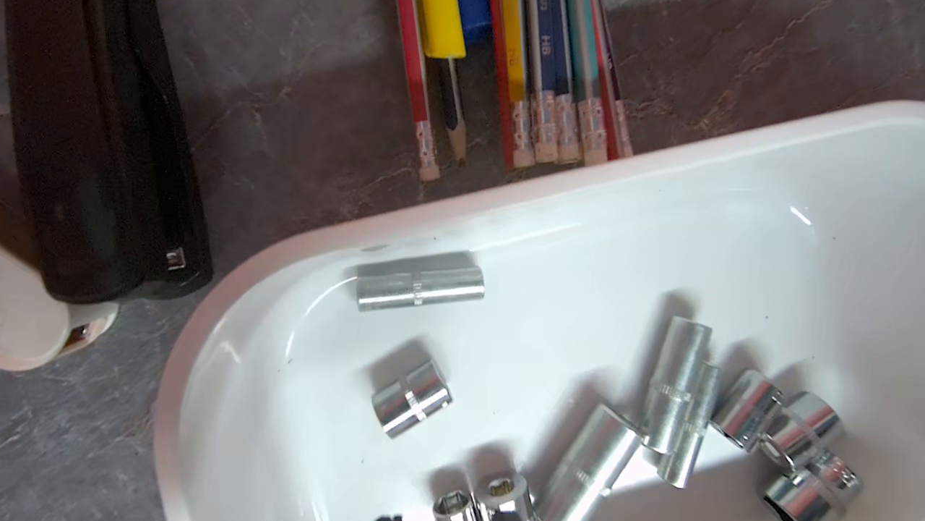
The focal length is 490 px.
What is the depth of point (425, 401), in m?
0.18
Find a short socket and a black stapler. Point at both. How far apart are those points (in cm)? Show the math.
Short socket: at (747, 411), depth ≈ 18.7 cm
Black stapler: at (106, 169), depth ≈ 13.0 cm
Gap in the image plane ≈ 22.1 cm
Depth gap = 18.7 − 13.0 = 5.7 cm
Straight-line distance = √(gap in the image plane² + depth gap²) = √(22.1² + 5.7²) = 22.8 cm
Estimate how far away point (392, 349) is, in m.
0.18
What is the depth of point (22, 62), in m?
0.13
